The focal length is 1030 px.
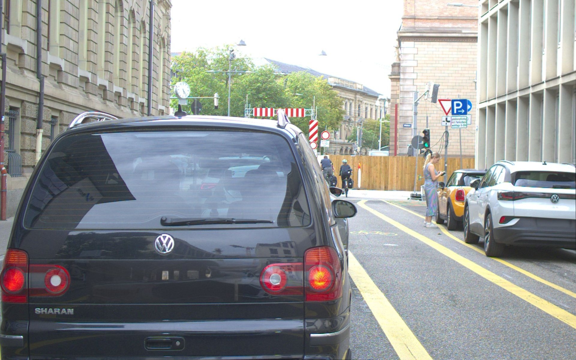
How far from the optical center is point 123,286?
472 cm

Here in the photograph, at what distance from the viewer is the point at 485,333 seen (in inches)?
368

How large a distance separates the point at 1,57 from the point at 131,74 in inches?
705

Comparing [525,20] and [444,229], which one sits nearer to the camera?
[444,229]

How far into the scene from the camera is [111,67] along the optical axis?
36356mm

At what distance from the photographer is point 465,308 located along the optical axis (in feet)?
35.7

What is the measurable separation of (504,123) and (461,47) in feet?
72.6

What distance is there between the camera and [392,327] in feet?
30.9

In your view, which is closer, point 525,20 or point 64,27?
point 64,27

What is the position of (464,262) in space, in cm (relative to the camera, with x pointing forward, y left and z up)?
(1600, -278, -133)

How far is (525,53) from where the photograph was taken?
38.7 metres

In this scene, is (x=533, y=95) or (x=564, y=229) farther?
(x=533, y=95)

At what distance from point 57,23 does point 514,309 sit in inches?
747

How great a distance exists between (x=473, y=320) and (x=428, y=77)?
55.3m

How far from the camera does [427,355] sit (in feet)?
26.6

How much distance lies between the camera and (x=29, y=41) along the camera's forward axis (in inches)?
934

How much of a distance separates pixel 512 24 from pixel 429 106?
2367 cm

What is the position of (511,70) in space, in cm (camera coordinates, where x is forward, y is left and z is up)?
(4072, -894, 417)

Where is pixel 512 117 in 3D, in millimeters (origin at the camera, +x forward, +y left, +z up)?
(40725, -8956, 2336)

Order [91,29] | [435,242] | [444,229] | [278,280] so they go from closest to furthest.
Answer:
[278,280] < [435,242] < [444,229] < [91,29]

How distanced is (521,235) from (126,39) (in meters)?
25.9

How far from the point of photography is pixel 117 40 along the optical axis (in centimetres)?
3655

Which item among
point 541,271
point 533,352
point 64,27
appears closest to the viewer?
point 533,352
